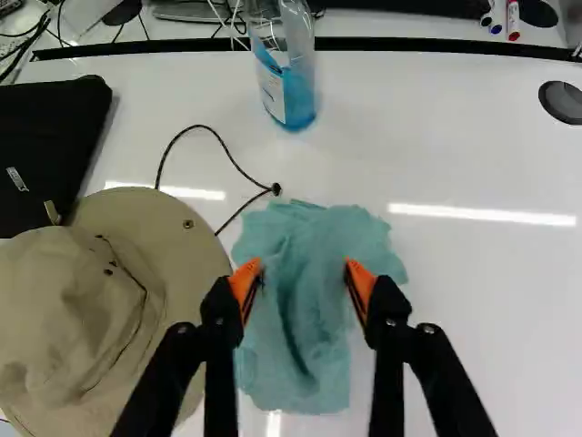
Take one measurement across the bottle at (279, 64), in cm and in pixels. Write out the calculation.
Actual size ≈ 6.8 cm
Endpoints: (256, 66), (314, 62)
Size in the image = sqrt((314 - 256)^2 + (66 - 62)^2) = 58 px
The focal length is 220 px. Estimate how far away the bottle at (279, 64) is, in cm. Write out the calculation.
Depth = focal length * actual size / size in the image = 220 * 6.8 / 58 = 25.8 cm
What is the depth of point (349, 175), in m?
0.30
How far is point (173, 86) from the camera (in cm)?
34.9
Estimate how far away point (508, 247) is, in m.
0.27
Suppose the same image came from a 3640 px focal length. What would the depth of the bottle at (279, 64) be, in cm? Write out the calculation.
Depth = focal length * actual size / size in the image = 3640 * 6.8 / 58 = 426.8 cm
